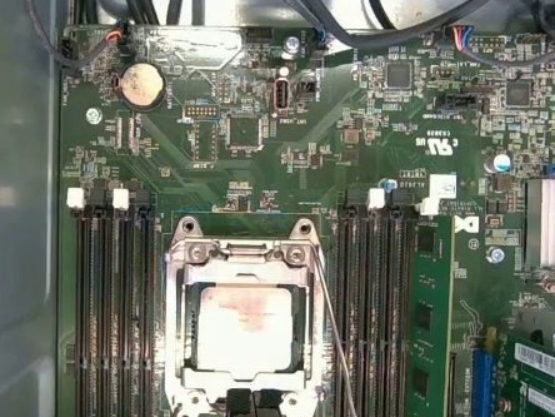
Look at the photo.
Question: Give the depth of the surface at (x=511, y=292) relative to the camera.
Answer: Estimated at 251 mm.

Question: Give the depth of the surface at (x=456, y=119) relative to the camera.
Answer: Estimated at 249 mm.

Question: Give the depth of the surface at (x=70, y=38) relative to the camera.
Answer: Estimated at 226 mm.

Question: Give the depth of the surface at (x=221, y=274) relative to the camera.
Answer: Estimated at 230 mm.

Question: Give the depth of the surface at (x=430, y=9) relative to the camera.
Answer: Estimated at 262 mm.

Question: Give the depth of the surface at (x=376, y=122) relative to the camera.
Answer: Estimated at 245 mm.

